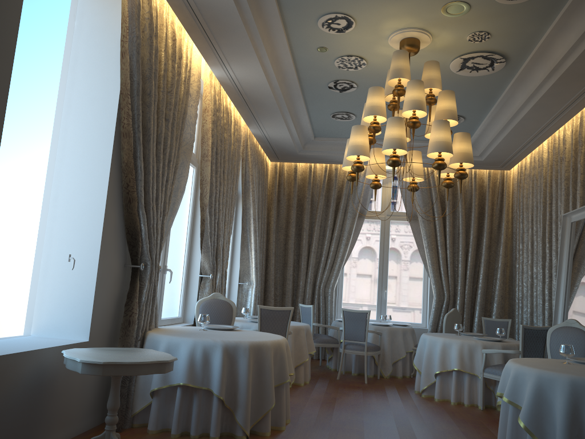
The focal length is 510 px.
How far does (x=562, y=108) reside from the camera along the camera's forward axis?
697cm

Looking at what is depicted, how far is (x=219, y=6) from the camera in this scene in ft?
16.5

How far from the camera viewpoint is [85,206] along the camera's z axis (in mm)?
4488

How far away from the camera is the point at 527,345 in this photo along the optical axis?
609 centimetres

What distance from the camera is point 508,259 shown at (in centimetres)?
1025

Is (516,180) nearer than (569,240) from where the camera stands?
No

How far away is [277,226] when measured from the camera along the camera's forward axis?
432 inches

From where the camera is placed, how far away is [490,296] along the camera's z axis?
401 inches

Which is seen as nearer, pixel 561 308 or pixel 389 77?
pixel 389 77

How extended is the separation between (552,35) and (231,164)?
4644mm

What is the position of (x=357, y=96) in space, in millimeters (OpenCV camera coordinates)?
(997, -1876, 7721)

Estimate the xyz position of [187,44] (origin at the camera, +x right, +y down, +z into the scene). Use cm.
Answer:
(-124, -207, 600)

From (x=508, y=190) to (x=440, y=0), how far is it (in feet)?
20.1

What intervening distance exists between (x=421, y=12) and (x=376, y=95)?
3.19 feet

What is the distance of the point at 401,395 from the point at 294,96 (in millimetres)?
4623

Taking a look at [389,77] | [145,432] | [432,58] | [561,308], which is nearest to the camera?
[145,432]

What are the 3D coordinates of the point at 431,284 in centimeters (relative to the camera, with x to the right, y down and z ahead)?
(285, 133, 1039)

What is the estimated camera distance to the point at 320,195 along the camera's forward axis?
10714 millimetres

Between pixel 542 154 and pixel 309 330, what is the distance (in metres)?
5.07

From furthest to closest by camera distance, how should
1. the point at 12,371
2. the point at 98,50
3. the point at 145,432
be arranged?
the point at 98,50
the point at 145,432
the point at 12,371

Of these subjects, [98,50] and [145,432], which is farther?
[98,50]

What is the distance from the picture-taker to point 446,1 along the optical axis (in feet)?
16.9

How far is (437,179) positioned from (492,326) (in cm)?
332
